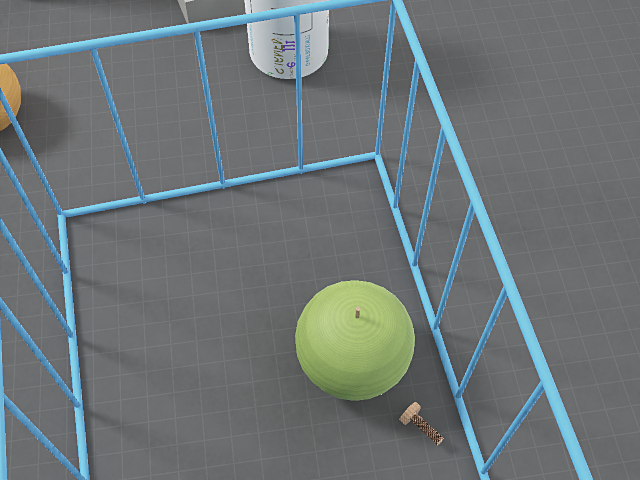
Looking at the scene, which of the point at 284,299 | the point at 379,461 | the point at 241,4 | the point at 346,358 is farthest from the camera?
the point at 241,4

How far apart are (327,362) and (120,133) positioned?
0.187m

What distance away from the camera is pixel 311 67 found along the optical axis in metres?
0.611

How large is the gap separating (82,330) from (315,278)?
0.151 m

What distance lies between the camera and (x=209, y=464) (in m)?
0.474

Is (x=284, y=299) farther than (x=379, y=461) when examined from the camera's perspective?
Yes

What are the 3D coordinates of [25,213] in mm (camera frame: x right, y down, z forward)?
(-201, -18, 560)

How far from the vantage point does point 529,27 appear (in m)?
0.650

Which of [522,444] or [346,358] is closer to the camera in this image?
[346,358]

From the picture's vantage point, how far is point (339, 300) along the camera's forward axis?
459 mm

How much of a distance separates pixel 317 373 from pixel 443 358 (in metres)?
0.089

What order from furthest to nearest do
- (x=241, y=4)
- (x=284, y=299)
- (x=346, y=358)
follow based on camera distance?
(x=241, y=4) → (x=284, y=299) → (x=346, y=358)

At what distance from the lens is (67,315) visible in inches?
20.30

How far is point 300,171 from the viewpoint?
0.573 meters

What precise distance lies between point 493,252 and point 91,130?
0.344 metres

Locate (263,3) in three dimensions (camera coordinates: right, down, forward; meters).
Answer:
(-0.038, -0.160, 0.554)

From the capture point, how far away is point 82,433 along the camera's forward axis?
0.478 metres

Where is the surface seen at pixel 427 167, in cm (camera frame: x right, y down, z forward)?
(7.6, -5.1, 58.1)

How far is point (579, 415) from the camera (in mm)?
490

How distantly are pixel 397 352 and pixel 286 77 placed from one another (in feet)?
0.828

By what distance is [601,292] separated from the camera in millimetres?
532

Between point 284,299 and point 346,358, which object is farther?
point 284,299

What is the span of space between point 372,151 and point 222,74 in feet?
0.436
